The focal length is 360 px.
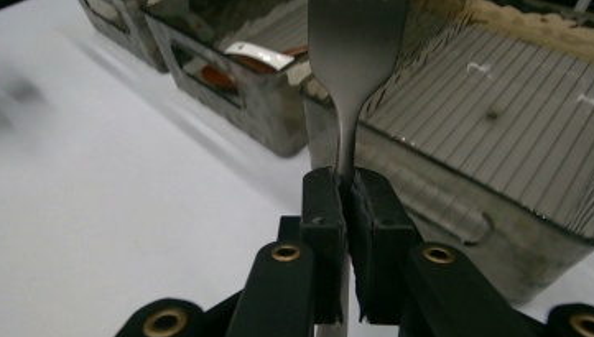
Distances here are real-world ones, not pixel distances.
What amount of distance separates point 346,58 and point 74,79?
1.193 ft

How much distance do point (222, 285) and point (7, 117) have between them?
284mm

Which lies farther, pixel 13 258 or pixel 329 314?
pixel 13 258

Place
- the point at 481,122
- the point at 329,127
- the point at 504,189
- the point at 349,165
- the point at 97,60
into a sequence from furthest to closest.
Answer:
the point at 97,60
the point at 481,122
the point at 504,189
the point at 329,127
the point at 349,165

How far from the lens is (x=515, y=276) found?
16.3 cm

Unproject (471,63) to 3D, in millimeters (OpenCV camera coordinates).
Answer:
(154, -93, 312)

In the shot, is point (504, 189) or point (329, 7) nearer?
point (329, 7)

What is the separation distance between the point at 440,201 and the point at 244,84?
0.139m

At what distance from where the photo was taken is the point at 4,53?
1.354ft

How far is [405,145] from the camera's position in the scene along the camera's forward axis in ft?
0.539

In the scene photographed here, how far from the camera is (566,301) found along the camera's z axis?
0.183m

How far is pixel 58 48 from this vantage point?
408 mm

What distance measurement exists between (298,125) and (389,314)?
0.188m

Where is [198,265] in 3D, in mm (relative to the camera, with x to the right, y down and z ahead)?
(-60, 59, 219)

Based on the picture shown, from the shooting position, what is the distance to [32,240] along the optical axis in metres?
0.246

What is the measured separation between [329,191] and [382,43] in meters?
0.041

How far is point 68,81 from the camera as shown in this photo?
0.363 meters

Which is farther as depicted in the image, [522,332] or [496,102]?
[496,102]

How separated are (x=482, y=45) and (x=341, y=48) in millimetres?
293

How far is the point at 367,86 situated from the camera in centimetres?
9.6

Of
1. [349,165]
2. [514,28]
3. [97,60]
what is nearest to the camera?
[349,165]

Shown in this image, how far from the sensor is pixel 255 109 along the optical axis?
24.4 cm

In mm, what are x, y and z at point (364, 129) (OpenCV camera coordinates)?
(33, -19, 176)
